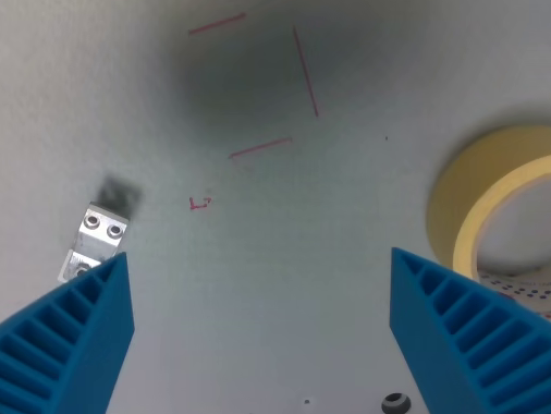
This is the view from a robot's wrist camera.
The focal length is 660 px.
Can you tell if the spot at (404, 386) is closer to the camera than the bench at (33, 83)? Nope
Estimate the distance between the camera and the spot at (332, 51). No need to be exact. 331 millimeters
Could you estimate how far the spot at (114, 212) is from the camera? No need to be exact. 332 millimeters
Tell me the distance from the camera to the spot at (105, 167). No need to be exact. 346 millimeters
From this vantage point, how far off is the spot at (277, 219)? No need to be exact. 364 millimeters
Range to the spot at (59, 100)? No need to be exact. 331 millimeters
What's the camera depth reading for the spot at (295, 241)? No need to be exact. 370 millimeters
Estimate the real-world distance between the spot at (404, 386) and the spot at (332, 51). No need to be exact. 211 millimeters
